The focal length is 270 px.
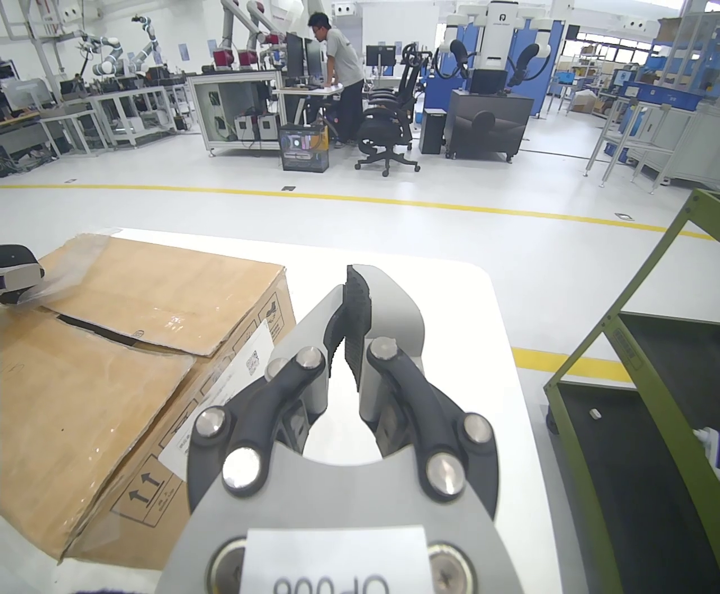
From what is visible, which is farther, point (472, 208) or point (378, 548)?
point (472, 208)

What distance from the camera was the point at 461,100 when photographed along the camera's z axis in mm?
2756

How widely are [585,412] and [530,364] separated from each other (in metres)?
0.293

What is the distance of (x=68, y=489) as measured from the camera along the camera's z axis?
0.420 feet

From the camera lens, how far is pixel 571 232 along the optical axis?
1.876m

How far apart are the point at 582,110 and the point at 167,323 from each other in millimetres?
7793

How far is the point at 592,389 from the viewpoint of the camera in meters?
0.815

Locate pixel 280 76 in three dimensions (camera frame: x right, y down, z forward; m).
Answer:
(-0.702, -2.208, 2.722)

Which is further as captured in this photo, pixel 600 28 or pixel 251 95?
pixel 600 28

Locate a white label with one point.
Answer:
[225, 395]

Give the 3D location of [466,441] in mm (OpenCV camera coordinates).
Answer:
(29, 38, 65)

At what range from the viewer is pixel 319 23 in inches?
111.61

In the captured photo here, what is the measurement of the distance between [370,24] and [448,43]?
278.6 cm

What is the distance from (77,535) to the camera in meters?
0.117

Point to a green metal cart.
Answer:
[646,395]

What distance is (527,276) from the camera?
1499mm

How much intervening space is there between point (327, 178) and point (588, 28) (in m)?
6.226

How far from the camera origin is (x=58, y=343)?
206 millimetres

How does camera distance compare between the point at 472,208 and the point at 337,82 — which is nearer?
the point at 472,208
